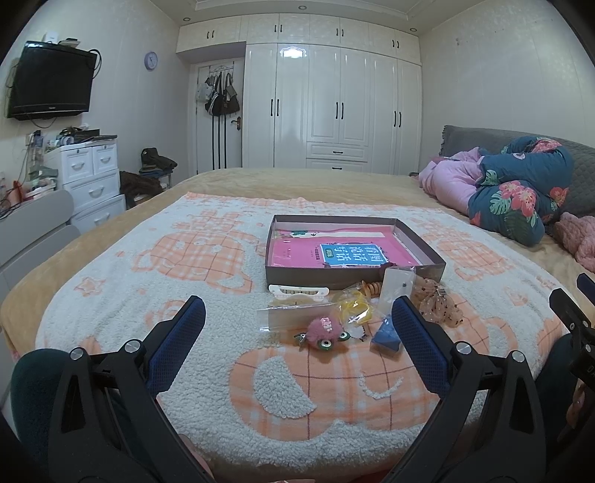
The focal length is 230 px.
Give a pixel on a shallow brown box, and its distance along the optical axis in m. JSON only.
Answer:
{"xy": [424, 245], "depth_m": 0.411}

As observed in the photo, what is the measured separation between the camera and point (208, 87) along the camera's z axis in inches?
105.95

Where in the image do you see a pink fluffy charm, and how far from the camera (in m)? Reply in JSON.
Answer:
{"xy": [323, 330], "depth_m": 0.216}

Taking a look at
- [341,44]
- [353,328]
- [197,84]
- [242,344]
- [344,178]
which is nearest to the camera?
[242,344]

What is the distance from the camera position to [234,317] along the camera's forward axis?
0.261 meters

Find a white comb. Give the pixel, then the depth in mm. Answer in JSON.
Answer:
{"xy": [297, 292], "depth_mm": 283}

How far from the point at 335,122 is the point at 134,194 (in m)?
2.359

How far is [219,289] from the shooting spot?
31.2cm

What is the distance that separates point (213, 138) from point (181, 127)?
0.547m

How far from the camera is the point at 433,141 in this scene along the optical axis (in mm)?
2372

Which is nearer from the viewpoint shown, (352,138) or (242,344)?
(242,344)

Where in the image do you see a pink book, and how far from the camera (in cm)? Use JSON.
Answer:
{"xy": [297, 253], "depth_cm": 43.6}

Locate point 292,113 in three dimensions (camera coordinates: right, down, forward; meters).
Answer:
(-0.060, -1.512, 2.534)

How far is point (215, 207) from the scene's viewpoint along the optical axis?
2.253 feet

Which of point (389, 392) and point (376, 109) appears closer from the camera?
point (389, 392)

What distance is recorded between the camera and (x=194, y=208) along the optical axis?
66.7 cm

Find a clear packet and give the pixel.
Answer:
(293, 316)

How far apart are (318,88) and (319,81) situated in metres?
0.102

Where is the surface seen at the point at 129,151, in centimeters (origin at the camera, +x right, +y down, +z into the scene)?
(-168.0, -85.9, 172.2)

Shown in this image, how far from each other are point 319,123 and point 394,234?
98.23 inches

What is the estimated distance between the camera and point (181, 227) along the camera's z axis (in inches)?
20.37

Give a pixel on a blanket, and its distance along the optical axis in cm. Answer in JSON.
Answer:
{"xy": [208, 282], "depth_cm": 32.7}

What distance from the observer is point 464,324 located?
23.5 centimetres
